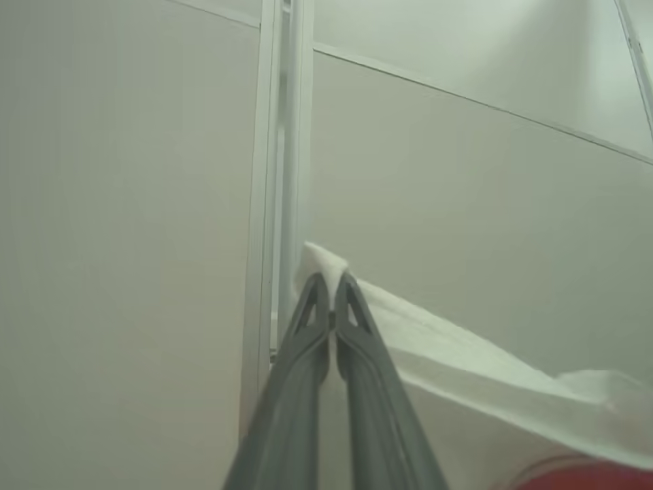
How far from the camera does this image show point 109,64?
0.339 metres

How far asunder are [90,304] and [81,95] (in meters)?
0.201

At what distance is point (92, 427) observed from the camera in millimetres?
284

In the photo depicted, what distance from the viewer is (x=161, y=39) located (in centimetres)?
36.3

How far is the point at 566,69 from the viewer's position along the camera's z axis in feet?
1.952

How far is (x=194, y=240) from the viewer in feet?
1.098

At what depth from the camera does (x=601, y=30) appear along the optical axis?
666mm

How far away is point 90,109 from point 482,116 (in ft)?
1.639

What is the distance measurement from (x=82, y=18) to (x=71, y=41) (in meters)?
0.030

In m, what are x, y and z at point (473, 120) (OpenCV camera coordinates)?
(0.219, -0.185, 0.493)

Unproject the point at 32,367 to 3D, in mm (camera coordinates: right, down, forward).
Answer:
(-250, 104, 275)

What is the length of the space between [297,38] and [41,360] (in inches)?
17.16

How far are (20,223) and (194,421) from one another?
23.9 centimetres

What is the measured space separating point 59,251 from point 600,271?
0.724m

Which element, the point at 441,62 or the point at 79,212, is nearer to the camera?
the point at 79,212

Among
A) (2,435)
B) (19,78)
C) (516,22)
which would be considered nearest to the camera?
(2,435)

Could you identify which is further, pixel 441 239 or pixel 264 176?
pixel 441 239

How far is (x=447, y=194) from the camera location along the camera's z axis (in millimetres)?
451

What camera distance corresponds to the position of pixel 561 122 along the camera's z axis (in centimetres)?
56.0

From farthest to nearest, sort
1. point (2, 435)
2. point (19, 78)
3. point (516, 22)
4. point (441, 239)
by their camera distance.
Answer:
point (516, 22), point (441, 239), point (19, 78), point (2, 435)

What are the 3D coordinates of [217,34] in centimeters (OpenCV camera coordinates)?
(-12.3, -23.9, 38.6)

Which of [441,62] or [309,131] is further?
[441,62]

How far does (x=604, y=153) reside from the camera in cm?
58.5
